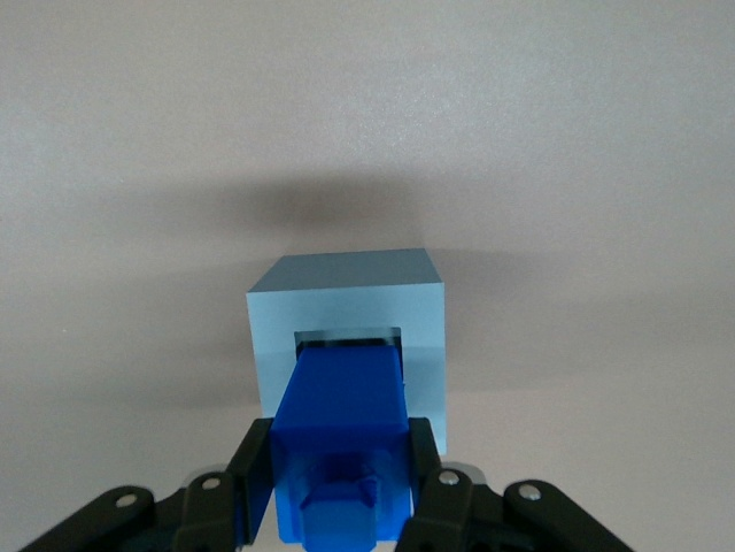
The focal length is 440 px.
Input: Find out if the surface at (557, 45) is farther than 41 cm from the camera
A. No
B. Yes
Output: A
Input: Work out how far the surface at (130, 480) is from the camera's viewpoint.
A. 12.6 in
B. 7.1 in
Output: A
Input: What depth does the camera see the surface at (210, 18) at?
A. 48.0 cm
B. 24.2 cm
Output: B
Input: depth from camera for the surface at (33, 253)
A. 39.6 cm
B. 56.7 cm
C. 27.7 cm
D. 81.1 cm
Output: C
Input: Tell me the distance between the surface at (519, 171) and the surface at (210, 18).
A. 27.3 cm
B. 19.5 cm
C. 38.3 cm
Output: B
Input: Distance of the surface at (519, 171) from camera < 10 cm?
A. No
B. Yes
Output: A
